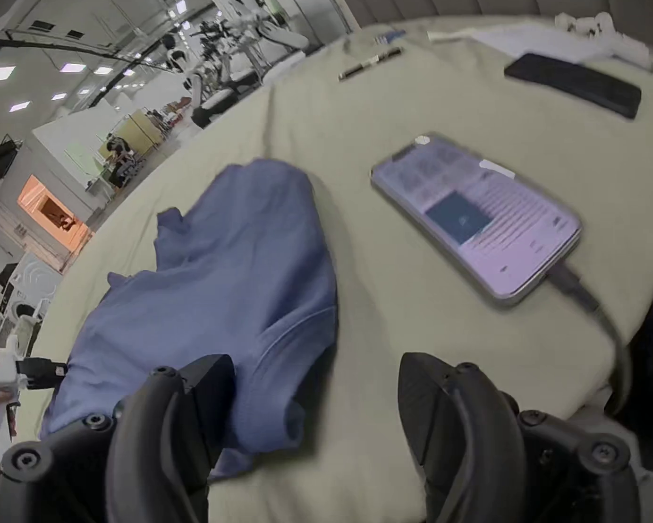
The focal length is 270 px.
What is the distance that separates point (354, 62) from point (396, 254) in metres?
0.456

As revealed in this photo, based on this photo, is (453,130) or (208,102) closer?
(453,130)

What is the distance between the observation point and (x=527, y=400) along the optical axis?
83 millimetres

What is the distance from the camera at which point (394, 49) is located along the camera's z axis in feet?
1.225

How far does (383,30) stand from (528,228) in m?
0.701

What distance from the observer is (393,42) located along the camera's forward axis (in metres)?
0.408

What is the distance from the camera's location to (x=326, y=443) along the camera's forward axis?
113mm

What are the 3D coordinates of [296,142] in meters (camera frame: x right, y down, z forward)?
(-0.036, -0.147, 0.309)

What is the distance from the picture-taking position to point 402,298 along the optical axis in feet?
0.513

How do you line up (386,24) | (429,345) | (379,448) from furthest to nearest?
(386,24)
(429,345)
(379,448)

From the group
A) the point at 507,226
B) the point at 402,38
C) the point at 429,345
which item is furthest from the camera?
the point at 402,38

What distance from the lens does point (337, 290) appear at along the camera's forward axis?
180 millimetres

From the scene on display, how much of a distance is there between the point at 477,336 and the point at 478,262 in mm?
38

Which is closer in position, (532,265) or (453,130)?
(532,265)

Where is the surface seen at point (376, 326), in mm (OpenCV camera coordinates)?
(29, 38, 154)

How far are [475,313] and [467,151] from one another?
0.121m

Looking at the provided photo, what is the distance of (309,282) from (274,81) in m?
0.710

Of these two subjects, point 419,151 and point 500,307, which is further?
point 419,151

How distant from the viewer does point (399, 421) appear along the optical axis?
106 millimetres

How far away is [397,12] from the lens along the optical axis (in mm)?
588

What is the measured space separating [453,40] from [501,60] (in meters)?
0.138

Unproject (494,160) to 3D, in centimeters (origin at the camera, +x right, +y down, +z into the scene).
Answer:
(11.8, -6.8, 15.5)

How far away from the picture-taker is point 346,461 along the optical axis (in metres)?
0.104
